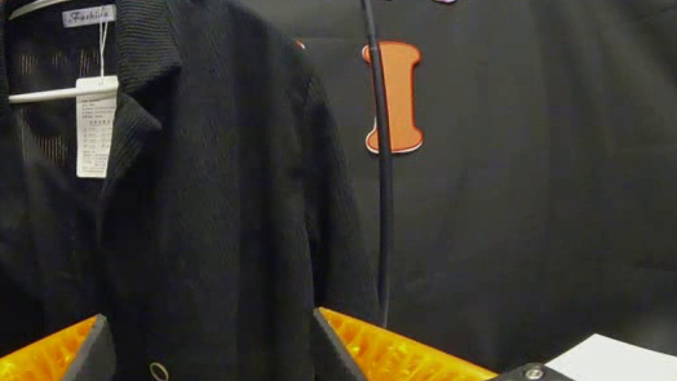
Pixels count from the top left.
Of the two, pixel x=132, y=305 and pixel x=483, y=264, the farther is pixel x=483, y=264.
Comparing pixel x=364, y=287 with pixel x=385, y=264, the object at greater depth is pixel x=385, y=264.
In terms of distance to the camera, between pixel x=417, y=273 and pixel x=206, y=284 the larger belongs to pixel x=417, y=273.
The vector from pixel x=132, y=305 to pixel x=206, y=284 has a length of 8 cm.
